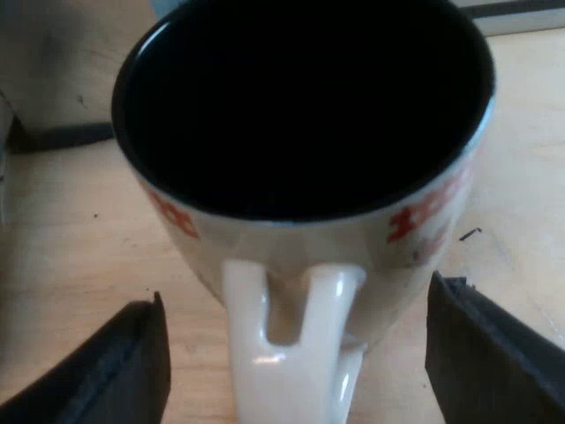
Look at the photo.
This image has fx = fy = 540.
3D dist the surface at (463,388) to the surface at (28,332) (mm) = 171
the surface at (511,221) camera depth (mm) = 218
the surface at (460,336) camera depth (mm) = 101
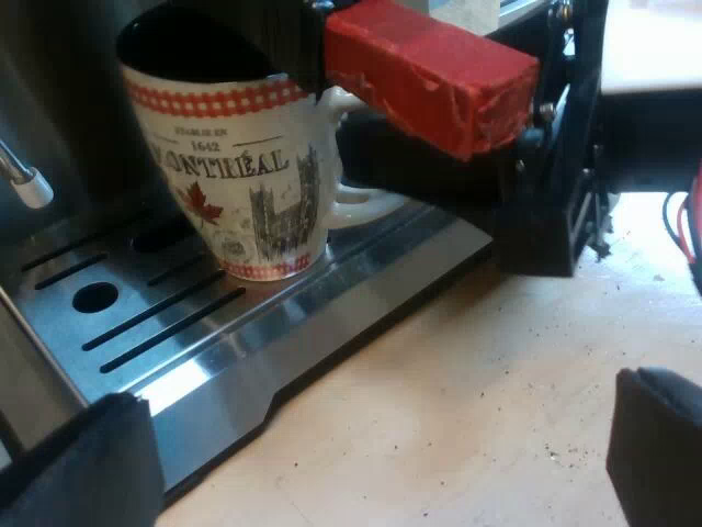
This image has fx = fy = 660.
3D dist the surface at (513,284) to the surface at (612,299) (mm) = 50
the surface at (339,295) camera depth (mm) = 289
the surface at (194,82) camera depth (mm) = 214
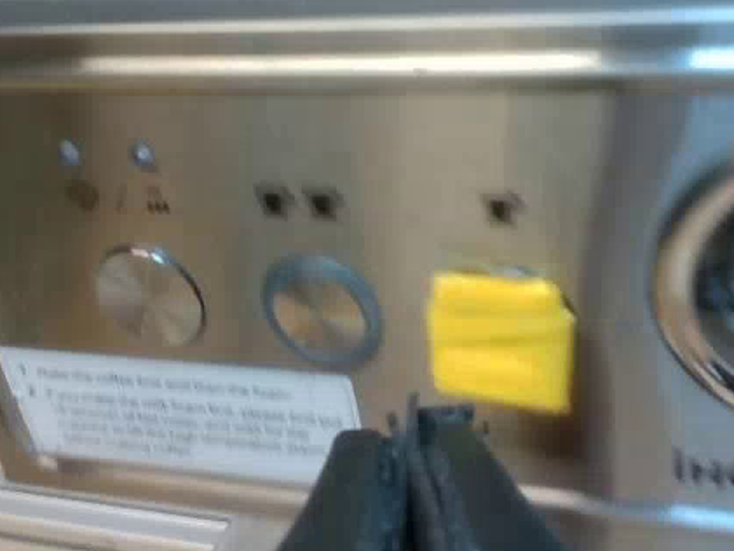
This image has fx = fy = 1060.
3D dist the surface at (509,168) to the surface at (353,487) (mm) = 182
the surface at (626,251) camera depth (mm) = 272
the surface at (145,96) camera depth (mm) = 290
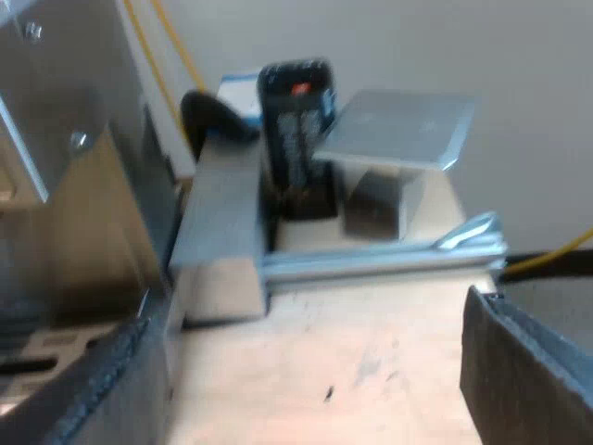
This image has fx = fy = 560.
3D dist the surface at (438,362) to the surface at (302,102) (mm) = 306
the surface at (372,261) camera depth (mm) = 588
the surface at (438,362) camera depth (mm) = 503
